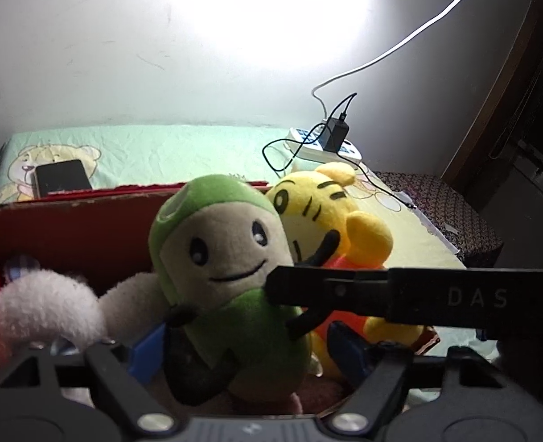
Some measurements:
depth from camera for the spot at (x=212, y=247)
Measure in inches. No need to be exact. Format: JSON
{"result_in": 6}

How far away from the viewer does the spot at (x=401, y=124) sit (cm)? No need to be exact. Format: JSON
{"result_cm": 106}

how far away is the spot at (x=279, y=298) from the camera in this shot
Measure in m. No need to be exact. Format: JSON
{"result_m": 0.14}

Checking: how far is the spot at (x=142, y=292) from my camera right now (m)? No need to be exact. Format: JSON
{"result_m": 0.18}

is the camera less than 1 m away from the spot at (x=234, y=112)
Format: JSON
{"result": true}

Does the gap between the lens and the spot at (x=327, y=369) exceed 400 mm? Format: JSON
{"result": false}

